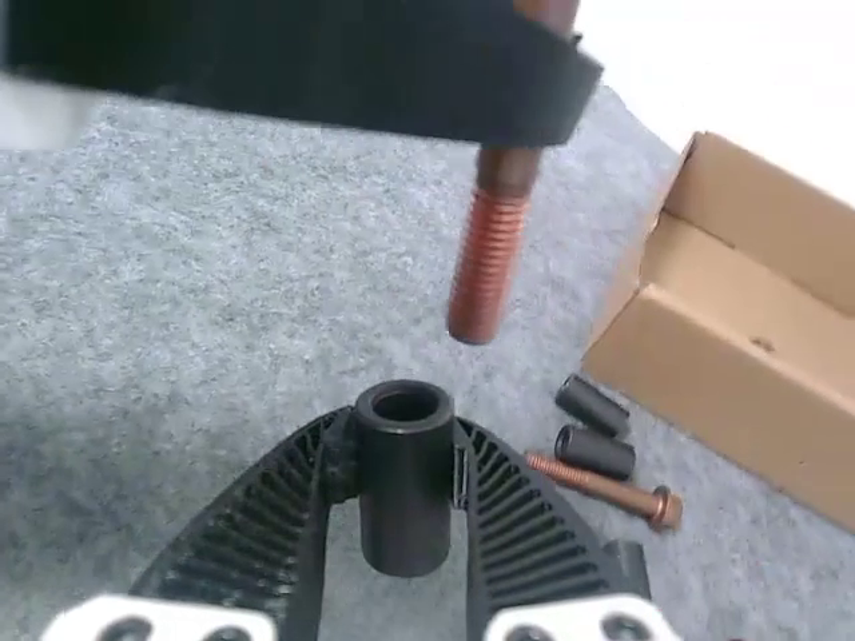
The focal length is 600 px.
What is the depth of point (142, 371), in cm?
25.7
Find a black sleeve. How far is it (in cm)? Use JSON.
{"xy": [404, 482], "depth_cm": 11.7}
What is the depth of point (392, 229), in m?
0.354
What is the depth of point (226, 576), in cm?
8.2
